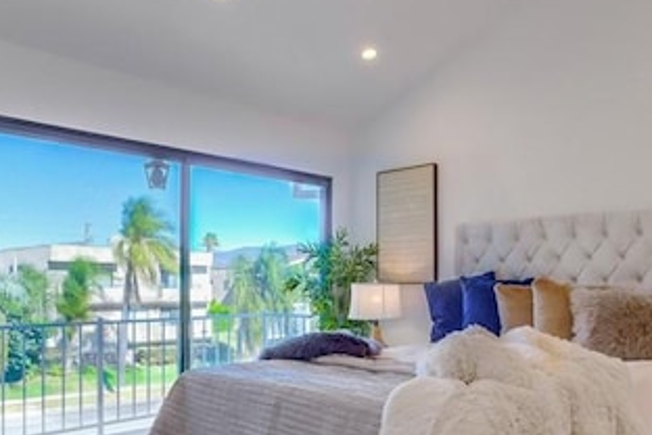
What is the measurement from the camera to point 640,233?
122 inches

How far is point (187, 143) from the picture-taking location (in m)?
4.51

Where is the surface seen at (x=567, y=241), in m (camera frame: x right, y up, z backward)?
(1.55, -0.14, -3.48)

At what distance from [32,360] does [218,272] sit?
4.28ft

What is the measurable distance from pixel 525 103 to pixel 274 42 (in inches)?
67.8

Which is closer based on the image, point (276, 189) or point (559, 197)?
point (559, 197)

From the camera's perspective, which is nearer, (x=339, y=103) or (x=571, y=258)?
(x=571, y=258)

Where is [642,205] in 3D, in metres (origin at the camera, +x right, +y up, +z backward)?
(1.89, 0.08, -3.17)

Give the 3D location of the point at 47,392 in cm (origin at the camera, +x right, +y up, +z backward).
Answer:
(-189, -126, -452)

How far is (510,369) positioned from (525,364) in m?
0.07

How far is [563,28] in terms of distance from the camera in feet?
12.3

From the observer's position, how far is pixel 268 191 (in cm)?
510

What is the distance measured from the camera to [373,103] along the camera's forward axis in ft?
16.3

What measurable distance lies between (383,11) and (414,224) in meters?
1.56

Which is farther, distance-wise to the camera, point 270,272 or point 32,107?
point 270,272

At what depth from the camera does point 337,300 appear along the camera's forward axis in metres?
4.93

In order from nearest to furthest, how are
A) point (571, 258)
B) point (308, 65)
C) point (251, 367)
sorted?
point (251, 367) → point (571, 258) → point (308, 65)

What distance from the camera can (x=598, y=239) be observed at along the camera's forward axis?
3315mm

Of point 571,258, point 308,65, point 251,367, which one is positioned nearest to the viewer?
point 251,367

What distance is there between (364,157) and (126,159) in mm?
1855

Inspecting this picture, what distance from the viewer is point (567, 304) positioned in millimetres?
3094

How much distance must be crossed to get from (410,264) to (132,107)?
2191mm

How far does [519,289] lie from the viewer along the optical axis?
3.39m
